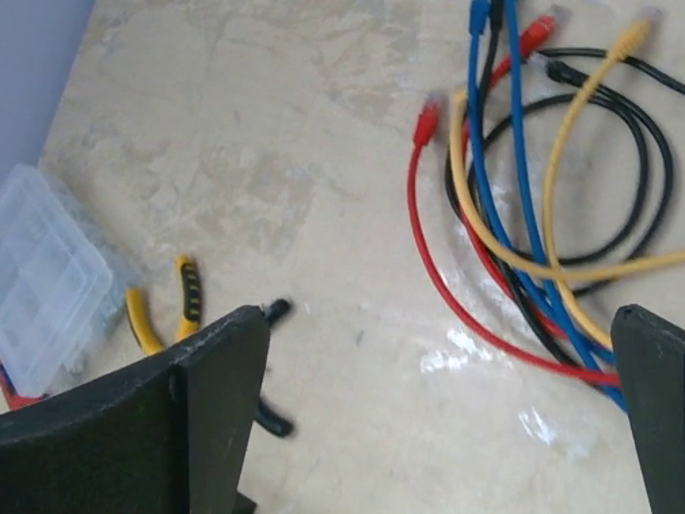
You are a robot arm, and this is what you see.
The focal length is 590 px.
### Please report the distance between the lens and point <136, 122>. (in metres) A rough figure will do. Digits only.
0.62

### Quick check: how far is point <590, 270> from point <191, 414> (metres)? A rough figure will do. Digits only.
0.26

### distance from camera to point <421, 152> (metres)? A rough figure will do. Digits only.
0.42

